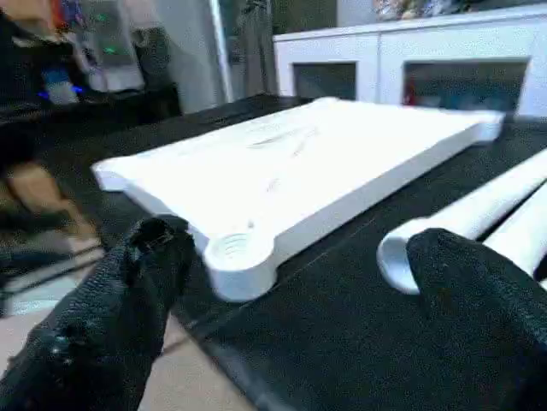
- depth of pixel 103,293
[a] 0.10m
[b] 0.28m
[c] 0.06m
[d] 0.17m
- [c]
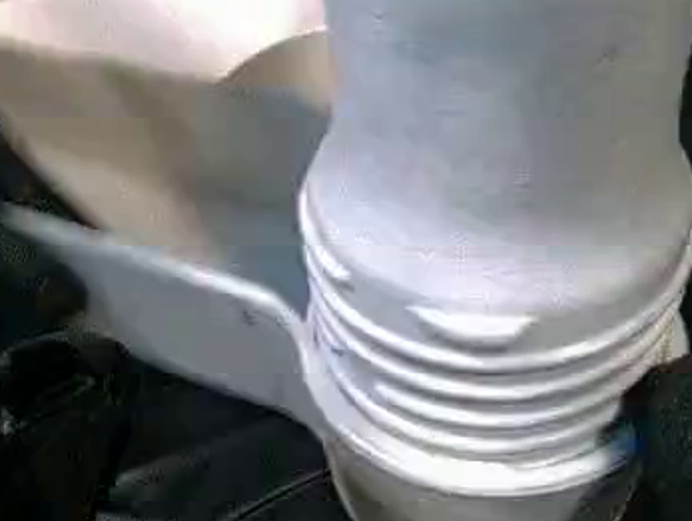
- depth of pixel 174,458
[a] 0.11m
[b] 0.27m
[c] 0.17m
- [c]
